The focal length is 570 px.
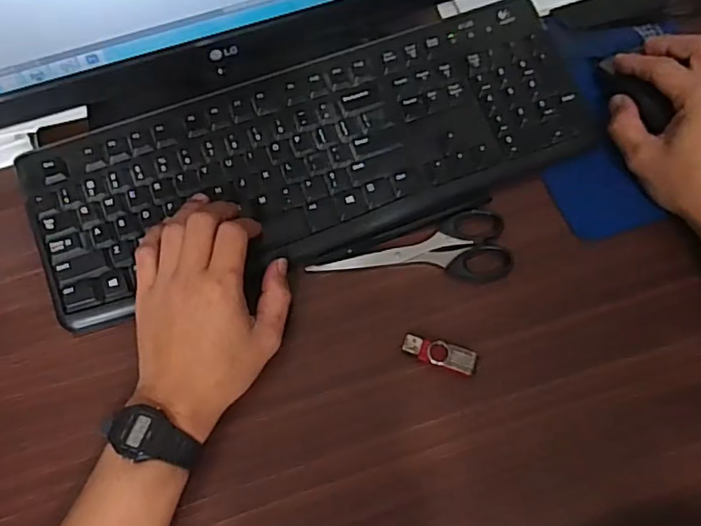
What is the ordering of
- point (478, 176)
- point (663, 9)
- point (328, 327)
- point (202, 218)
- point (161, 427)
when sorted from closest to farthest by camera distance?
point (161, 427)
point (202, 218)
point (328, 327)
point (478, 176)
point (663, 9)

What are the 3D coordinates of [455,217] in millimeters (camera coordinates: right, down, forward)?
(82, -33, 464)

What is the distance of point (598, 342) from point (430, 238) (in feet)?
0.477

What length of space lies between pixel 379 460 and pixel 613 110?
34.0 cm

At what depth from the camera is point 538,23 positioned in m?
0.528

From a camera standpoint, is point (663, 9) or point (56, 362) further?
point (663, 9)

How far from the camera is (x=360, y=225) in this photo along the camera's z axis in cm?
45.0

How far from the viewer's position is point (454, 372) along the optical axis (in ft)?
1.337

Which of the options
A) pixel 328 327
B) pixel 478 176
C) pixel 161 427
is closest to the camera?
pixel 161 427

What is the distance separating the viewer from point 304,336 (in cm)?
42.5

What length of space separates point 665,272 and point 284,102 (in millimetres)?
322

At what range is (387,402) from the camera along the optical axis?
15.95 inches

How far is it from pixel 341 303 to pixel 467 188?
0.452 ft

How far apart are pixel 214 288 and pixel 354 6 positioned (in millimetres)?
325

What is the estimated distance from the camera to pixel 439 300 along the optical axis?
435 millimetres

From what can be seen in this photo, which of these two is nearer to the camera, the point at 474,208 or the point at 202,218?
the point at 202,218

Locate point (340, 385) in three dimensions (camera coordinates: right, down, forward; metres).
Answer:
(-0.008, 0.091, 0.411)

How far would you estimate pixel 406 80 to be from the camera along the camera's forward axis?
49.1cm

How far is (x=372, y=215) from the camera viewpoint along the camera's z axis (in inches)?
17.80

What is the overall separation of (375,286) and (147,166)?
0.201 m

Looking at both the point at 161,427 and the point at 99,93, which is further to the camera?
the point at 99,93

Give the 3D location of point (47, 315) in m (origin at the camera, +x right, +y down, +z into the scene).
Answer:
(-0.232, 0.041, 0.427)

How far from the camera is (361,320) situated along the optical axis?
42.7 cm
